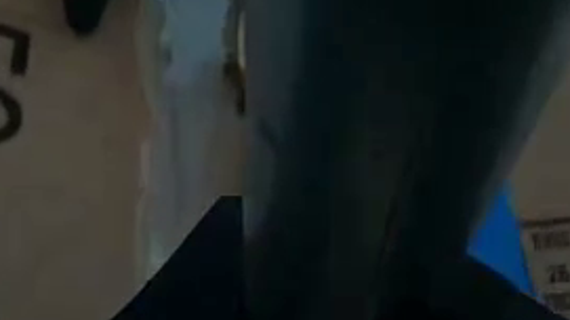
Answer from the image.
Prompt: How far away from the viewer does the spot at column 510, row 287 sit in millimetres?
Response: roughly 77 mm

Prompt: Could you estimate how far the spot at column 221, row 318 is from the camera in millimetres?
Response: roughly 71 mm

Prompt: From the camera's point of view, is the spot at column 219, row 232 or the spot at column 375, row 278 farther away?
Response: the spot at column 219, row 232

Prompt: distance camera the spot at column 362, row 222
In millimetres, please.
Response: roughly 63 mm

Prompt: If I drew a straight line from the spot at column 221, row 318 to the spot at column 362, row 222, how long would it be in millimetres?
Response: roughly 19 mm

